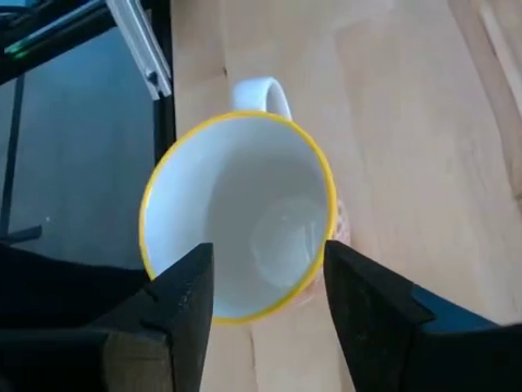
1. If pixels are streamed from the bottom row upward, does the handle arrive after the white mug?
Yes
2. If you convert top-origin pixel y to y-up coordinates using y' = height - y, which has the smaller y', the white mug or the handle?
The white mug
